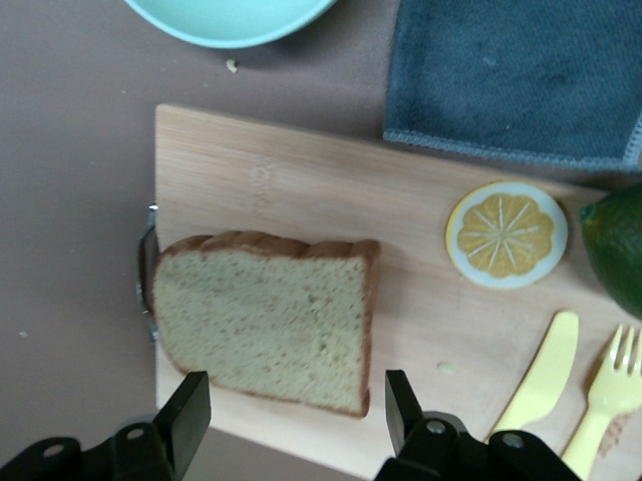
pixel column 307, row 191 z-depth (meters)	0.220
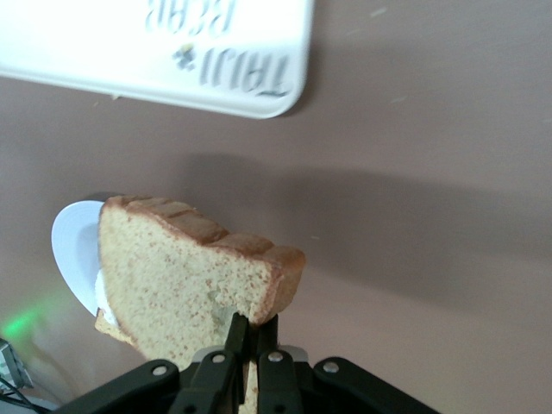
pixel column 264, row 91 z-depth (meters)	0.269
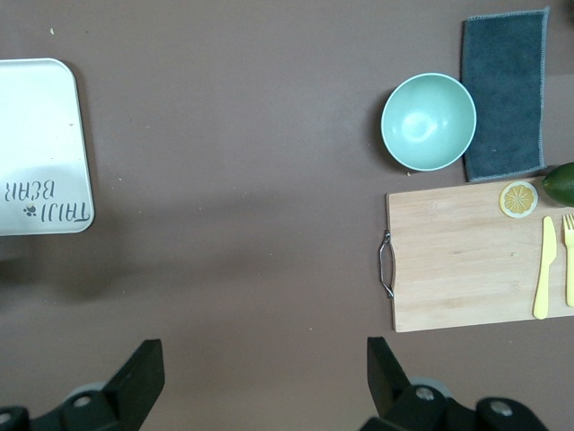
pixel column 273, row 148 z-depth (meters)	0.539
